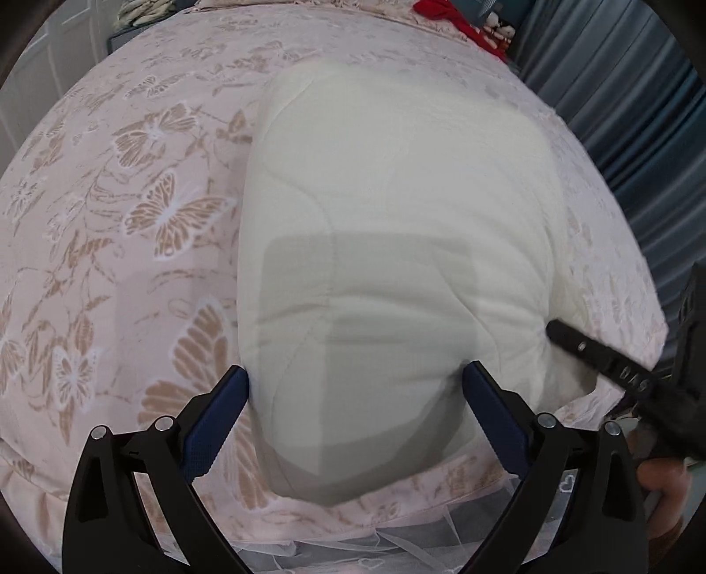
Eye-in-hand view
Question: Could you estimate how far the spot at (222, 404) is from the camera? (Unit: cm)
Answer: 8.6 cm.

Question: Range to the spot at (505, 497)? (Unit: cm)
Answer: 17.6 cm, roughly.

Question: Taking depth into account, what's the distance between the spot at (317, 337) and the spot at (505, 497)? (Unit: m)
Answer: They're about 0.261 m apart.

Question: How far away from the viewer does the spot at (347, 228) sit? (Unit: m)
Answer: I'd say 0.111 m.

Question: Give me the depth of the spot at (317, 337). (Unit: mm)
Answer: Somewhere near 104 mm.

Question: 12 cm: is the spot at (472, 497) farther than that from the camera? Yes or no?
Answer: Yes

